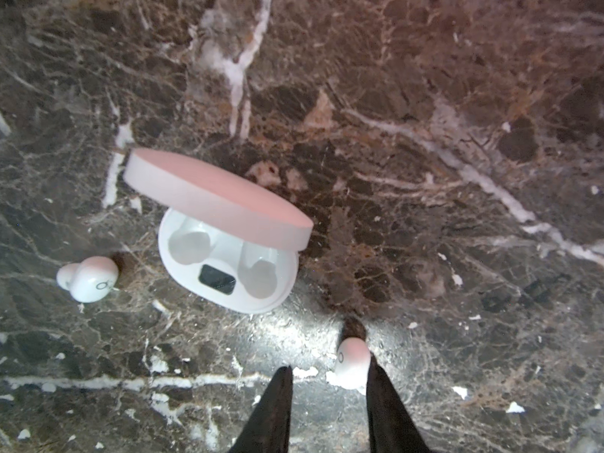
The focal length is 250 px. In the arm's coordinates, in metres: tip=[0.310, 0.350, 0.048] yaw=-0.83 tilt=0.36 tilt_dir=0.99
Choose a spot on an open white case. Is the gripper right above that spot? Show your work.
Open white case: at (219, 255)
Spot straight below the gripper: (330, 335)
Error right in the picture ≈ -0.045 m
Error up in the picture ≈ 0.041 m
Picture right, in the arm's axes = (cos(yaw), sin(yaw)) = (cos(-0.83), sin(-0.83)) = (0.675, -0.738)
Picture up, in the arm's axes = (-sin(yaw), cos(yaw)) = (0.738, 0.675)
Move = error right * picture right + error up * picture up = -0.045 * (0.675, -0.738) + 0.041 * (0.738, 0.675) = (0.000, 0.061) m
Target = tip + move = (0.310, 0.350) + (0.000, 0.061) = (0.310, 0.411) m
Length of the move = sqrt(0.000^2 + 0.061^2) = 0.061 m
Lined up (within 0.02 m)? 0.061 >= 0.02, so no
